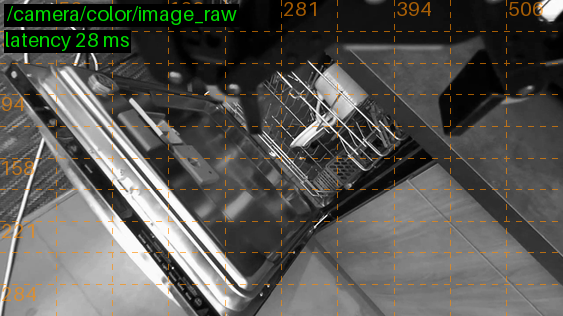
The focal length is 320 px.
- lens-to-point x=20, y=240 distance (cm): 100.9
